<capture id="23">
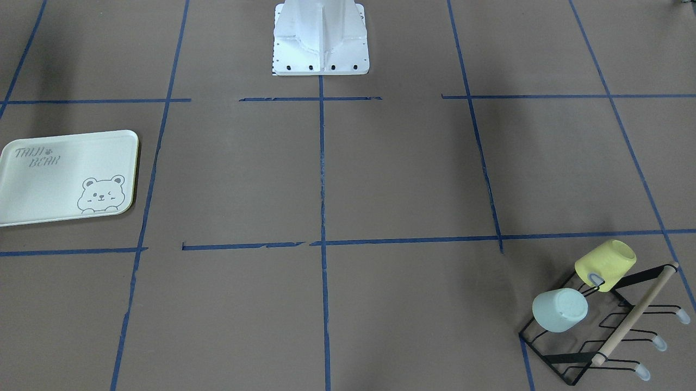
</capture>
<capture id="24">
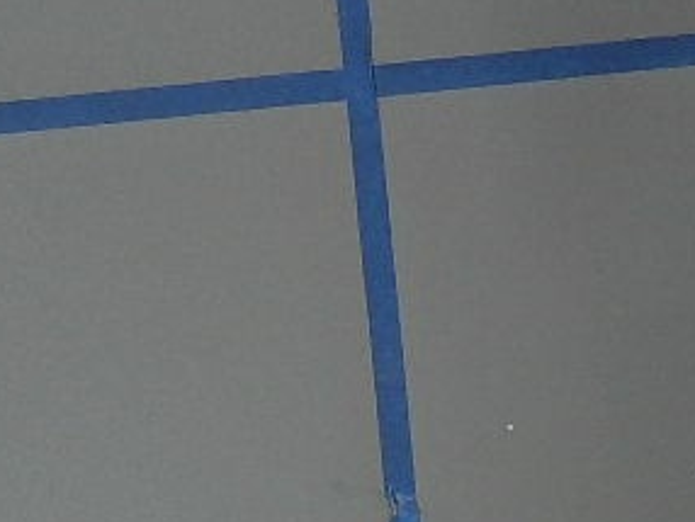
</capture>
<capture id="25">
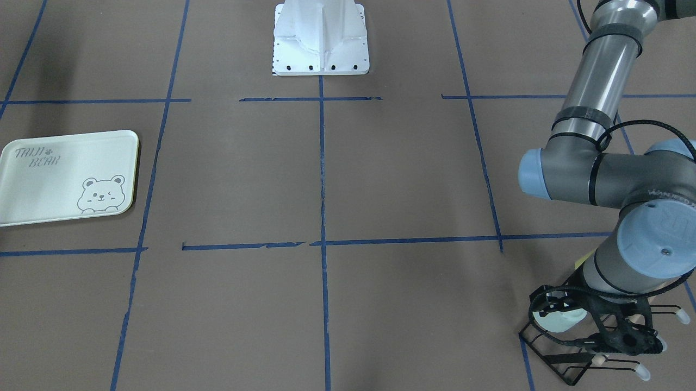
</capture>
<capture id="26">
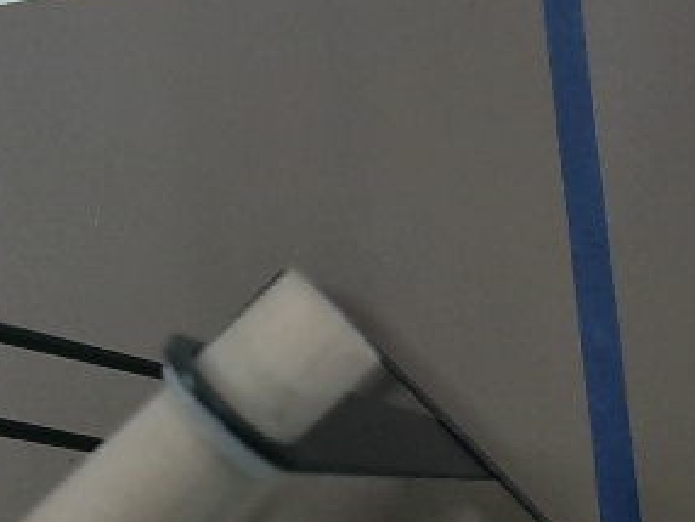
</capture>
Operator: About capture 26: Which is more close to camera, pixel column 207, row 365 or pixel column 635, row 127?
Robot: pixel column 207, row 365
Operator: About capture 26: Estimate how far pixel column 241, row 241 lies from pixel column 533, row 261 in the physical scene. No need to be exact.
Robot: 8 cm
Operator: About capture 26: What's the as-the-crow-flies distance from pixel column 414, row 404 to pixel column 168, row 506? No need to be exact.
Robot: 19 cm
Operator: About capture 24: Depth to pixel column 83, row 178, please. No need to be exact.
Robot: 36 cm
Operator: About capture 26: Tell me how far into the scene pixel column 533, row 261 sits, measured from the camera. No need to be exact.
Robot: 30 cm
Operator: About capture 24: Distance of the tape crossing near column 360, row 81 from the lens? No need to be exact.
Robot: 36 cm
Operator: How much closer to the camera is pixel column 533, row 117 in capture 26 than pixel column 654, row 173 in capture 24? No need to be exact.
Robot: 5 cm
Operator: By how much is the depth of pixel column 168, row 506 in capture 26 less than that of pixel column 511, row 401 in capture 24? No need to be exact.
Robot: 24 cm
